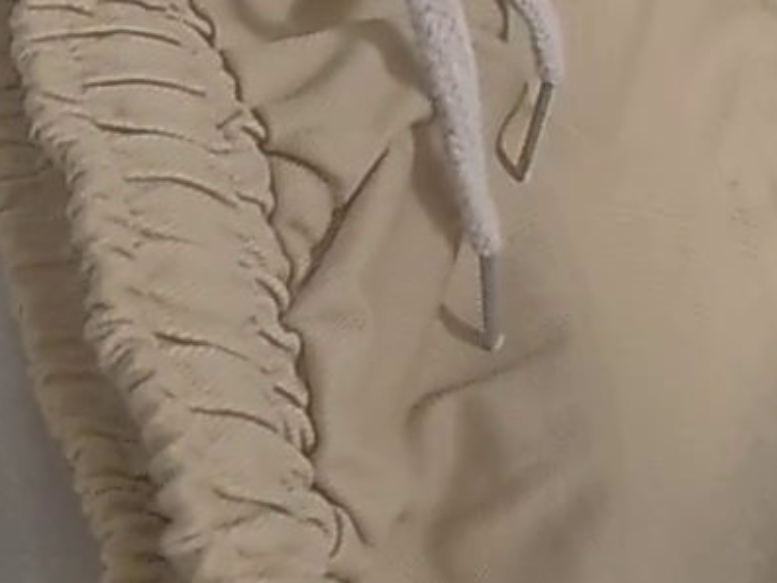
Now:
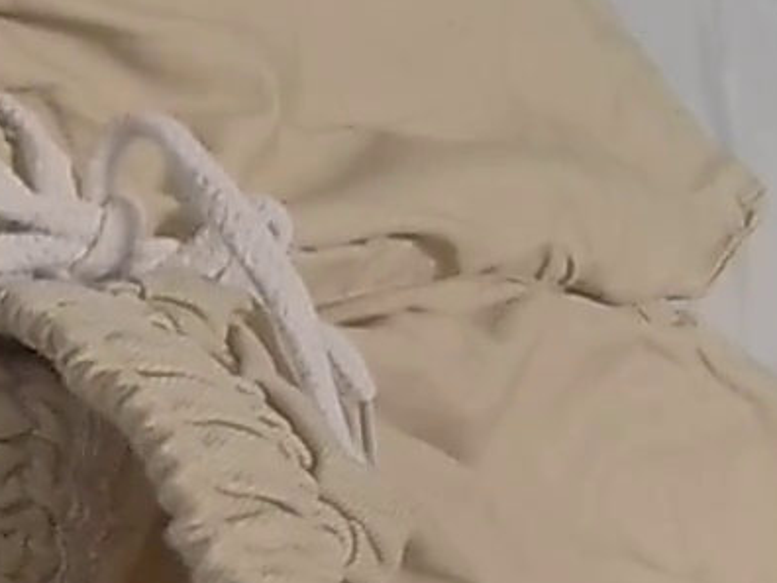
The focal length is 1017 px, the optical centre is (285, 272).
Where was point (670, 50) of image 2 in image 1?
out of view
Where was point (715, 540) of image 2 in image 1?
out of view
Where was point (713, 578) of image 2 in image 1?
out of view
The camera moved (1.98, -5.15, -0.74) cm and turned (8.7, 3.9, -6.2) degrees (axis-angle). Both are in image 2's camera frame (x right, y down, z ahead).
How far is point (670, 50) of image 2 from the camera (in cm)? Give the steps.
In image 1: out of view, so can't triangulate
Depth by eye ≈ 59.9 cm
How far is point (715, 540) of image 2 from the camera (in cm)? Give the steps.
In image 1: out of view, so can't triangulate
Depth by eye ≈ 34.1 cm
